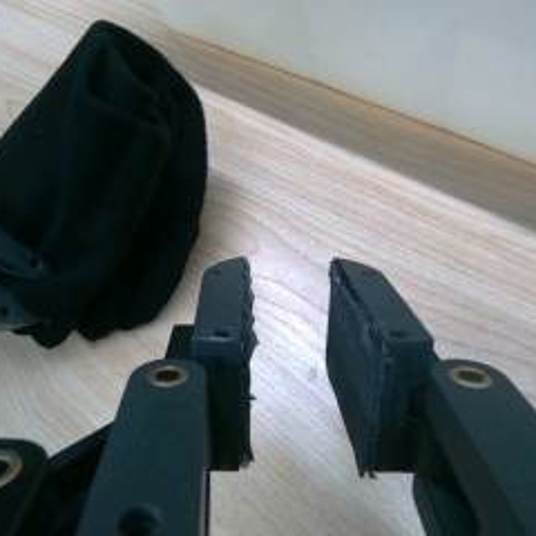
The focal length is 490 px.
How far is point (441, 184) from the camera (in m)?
0.166
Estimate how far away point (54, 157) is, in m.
0.140
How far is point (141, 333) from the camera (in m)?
0.162
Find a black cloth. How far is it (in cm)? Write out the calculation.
Position in the image: (88, 179)
Endpoints: (19, 298), (191, 89)
Size in pixels = √((191 - 19)² + (298 - 89)²) = 271 px
Real size ≈ 8.1 cm
Distance = focal length × real size / size in pixels = 490 × 8.1 / 271 = 14.6 cm
